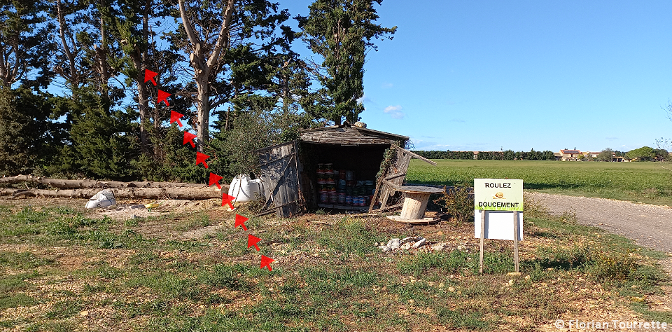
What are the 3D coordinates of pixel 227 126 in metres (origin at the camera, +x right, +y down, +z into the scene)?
(-5.57, -2.04, 22.20)

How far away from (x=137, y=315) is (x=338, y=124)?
18182 millimetres

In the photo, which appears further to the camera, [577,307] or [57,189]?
[57,189]

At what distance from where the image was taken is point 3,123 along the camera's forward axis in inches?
850

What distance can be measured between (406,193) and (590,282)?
549 centimetres

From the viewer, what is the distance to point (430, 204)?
1527cm

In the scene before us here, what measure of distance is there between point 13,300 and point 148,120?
56.9 ft

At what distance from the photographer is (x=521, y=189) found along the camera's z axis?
7.22 metres

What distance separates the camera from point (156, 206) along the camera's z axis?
15875 mm

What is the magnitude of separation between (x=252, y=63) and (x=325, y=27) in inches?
185

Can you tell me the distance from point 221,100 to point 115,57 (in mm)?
5777

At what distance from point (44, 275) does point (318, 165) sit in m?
9.49

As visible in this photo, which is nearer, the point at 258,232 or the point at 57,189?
the point at 258,232

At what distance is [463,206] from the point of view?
37.0 ft

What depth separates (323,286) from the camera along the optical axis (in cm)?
644

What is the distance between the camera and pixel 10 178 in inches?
790

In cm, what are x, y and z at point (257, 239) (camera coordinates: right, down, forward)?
(-178, 165, 975)

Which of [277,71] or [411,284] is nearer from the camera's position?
[411,284]

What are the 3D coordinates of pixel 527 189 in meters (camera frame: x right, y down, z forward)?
(10.71, 1.31, 24.14)

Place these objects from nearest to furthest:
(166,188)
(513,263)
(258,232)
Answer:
(513,263) < (258,232) < (166,188)

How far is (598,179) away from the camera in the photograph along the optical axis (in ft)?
107

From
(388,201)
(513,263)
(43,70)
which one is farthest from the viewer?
(43,70)

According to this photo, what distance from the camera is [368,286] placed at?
6.53 metres
